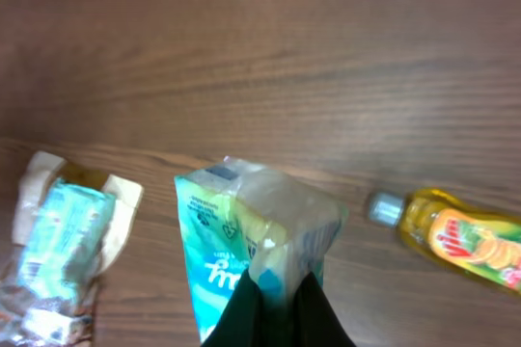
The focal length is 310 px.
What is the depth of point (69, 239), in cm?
32.8
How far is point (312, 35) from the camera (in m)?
0.32
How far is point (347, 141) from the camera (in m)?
0.31
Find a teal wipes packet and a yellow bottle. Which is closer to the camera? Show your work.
Teal wipes packet: pixel (57, 264), depth: about 32.2 cm
Yellow bottle: pixel (497, 247), depth: about 24.2 cm
Comparison: 24.2 < 32.2
Answer: yellow bottle
